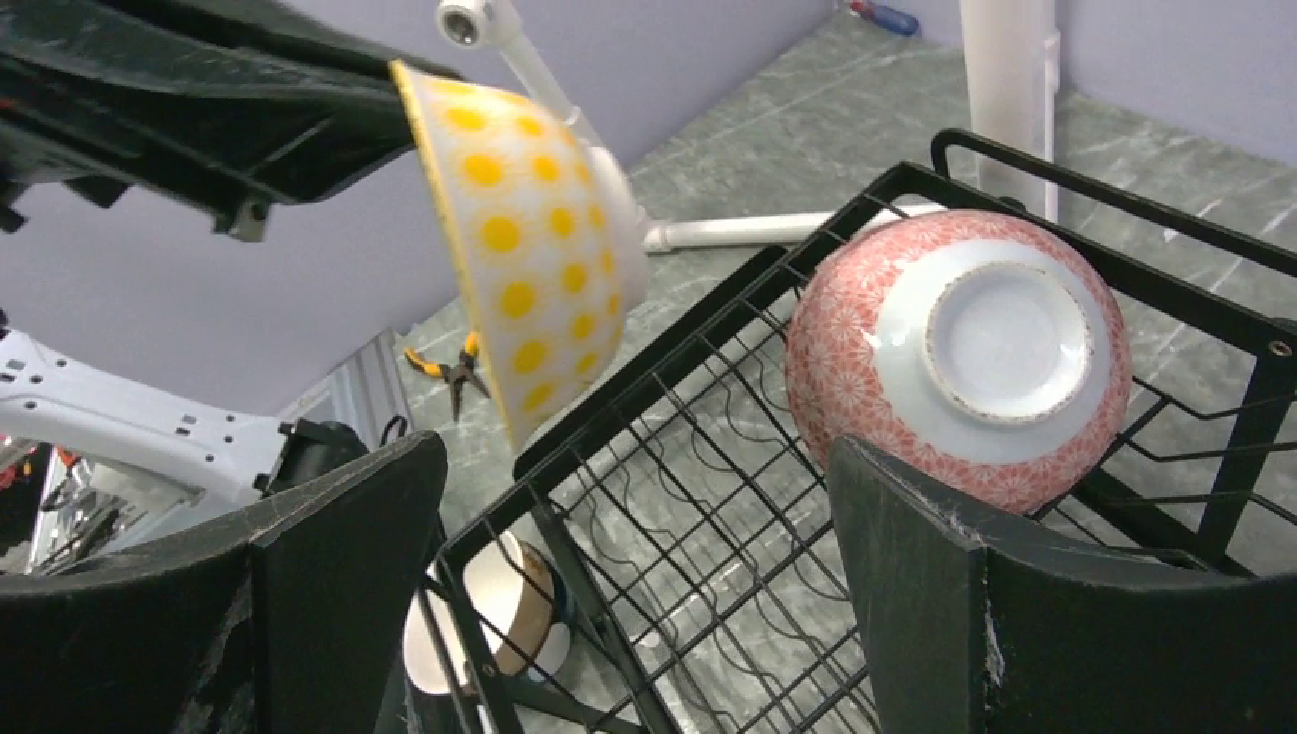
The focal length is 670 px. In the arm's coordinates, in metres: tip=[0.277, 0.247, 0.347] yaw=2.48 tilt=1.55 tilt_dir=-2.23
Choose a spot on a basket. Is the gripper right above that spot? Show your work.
Basket: at (750, 665)
Spot straight below the gripper: (881, 724)
Offset right in the image: about -0.078 m
Offset up in the image: about 0.041 m
Image right, in the arm's axes = (cos(yaw), sin(yaw)) = (cos(2.48), sin(2.48)) = (-0.789, 0.614)
Image up, in the arm's axes = (-sin(yaw), cos(yaw)) = (-0.614, -0.789)
Move = offset right * image right + offset up * image up = -0.078 * (-0.789, 0.614) + 0.041 * (-0.614, -0.789) = (0.036, -0.080) m
Goal = tip + move = (0.277, 0.247) + (0.036, -0.080) = (0.313, 0.167) m
Length of the move = sqrt(0.036^2 + (-0.080)^2) = 0.088 m
Lined up (within 0.02 m)? 0.088 >= 0.02, so no
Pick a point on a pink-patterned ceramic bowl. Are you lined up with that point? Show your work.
Pink-patterned ceramic bowl: at (961, 350)
Spot straight below the gripper: (881, 724)
Offset right in the image: about 0.078 m
Offset up in the image: about 0.045 m
Image right, in the arm's axes = (cos(yaw), sin(yaw)) = (cos(2.48), sin(2.48)) = (-0.789, 0.614)
Image up, in the arm's axes = (-sin(yaw), cos(yaw)) = (-0.614, -0.789)
Move = offset right * image right + offset up * image up = 0.078 * (-0.789, 0.614) + 0.045 * (-0.614, -0.789) = (-0.089, 0.012) m
Goal = tip + move = (0.277, 0.247) + (-0.089, 0.012) = (0.188, 0.259) m
Length of the move = sqrt((-0.089)^2 + 0.012^2) = 0.090 m
Lined up (within 0.02 m)? 0.090 >= 0.02, so no
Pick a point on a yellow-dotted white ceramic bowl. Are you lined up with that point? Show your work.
Yellow-dotted white ceramic bowl: at (546, 251)
Spot straight below the gripper: (881, 724)
Offset right in the image: about -0.012 m
Offset up in the image: about 0.044 m
Image right, in the arm's axes = (cos(yaw), sin(yaw)) = (cos(2.48), sin(2.48)) = (-0.789, 0.614)
Image up, in the arm's axes = (-sin(yaw), cos(yaw)) = (-0.614, -0.789)
Move = offset right * image right + offset up * image up = -0.012 * (-0.789, 0.614) + 0.044 * (-0.614, -0.789) = (-0.018, -0.042) m
Goal = tip + move = (0.277, 0.247) + (-0.018, -0.042) = (0.259, 0.205) m
Length of the move = sqrt((-0.018)^2 + (-0.042)^2) = 0.046 m
Lined up (within 0.02 m)? 0.046 >= 0.02, so no
